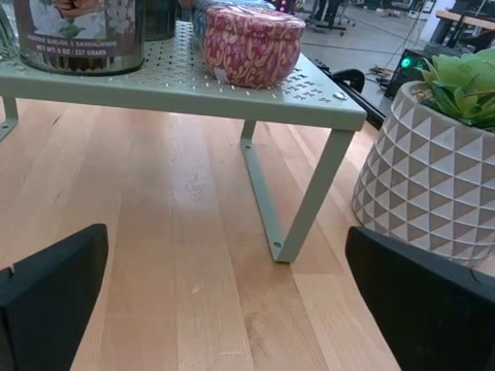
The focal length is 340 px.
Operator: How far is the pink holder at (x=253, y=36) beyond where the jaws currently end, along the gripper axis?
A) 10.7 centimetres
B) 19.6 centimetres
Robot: A)
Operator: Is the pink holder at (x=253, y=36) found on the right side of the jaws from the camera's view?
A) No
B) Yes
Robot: B)
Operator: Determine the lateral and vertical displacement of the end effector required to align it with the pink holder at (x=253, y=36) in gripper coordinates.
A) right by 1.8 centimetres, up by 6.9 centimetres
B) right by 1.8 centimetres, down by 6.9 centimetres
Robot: A)
